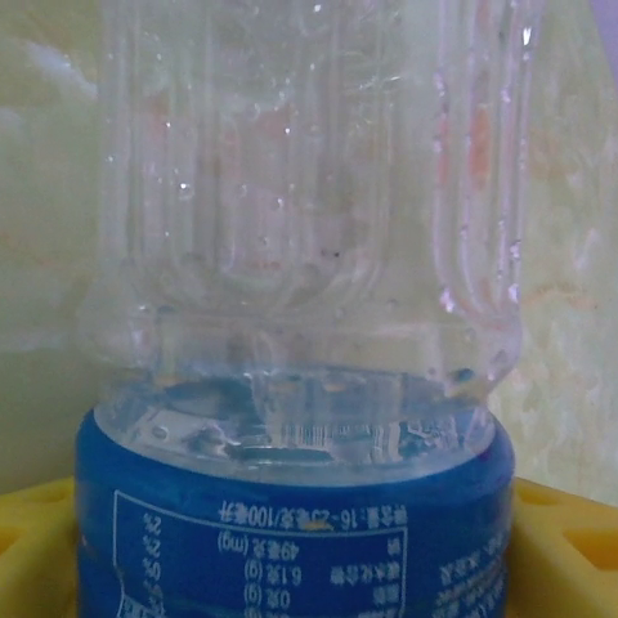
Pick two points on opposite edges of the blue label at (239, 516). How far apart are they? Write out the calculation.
Real size ≈ 5.9 cm
Opposite edges: (79, 516), (510, 516)
Size in pixels = 510 - 79 = 431 px
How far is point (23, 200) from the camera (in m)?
0.084
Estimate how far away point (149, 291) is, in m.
0.101
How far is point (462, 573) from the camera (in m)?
0.063
